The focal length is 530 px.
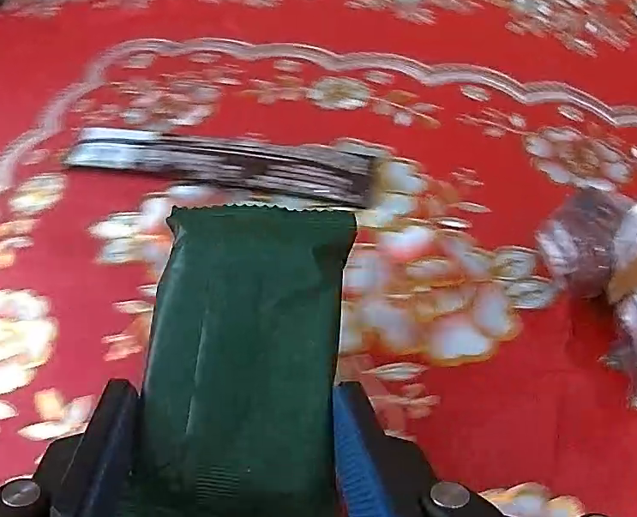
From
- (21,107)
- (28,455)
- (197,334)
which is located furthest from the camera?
(21,107)

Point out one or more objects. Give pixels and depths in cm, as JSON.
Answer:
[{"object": "counter", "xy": [538, 481], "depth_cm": 13.7}, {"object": "dark green packet", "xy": [242, 370], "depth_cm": 11.8}]

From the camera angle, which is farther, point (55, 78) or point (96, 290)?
point (55, 78)

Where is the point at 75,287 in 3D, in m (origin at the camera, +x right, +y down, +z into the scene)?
(-0.095, 0.011, 0.191)

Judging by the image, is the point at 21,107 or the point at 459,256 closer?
the point at 459,256

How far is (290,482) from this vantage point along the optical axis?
0.108 m

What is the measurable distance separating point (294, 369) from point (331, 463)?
0.078 feet

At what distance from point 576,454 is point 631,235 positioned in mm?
68

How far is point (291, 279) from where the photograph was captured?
13.4cm

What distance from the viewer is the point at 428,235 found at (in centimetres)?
19.5

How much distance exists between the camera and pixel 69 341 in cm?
17.6

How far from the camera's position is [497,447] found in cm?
14.5

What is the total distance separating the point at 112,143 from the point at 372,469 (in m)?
0.197

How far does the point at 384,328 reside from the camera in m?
0.172

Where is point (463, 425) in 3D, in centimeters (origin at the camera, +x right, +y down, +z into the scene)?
(4.5, 4.9, 15.0)

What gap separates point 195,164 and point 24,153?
4.44 inches

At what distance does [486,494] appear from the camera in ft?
0.448

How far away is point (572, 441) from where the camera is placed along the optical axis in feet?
0.468
